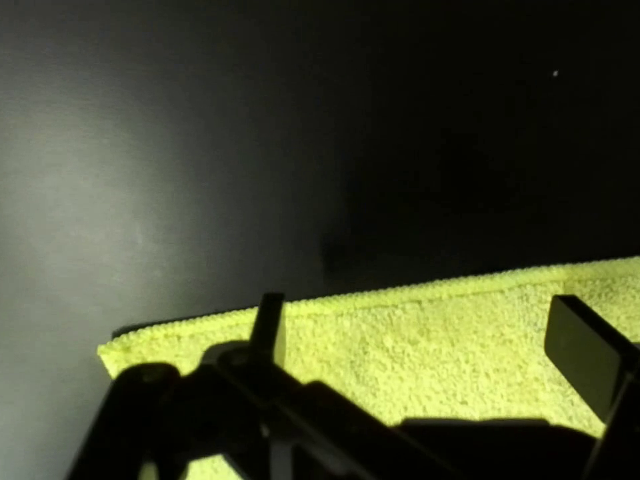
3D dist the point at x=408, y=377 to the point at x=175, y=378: 0.11 m
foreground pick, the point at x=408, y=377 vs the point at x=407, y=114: the point at x=407, y=114
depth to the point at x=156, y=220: 0.18 m
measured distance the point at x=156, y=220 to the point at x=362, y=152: 0.08 m
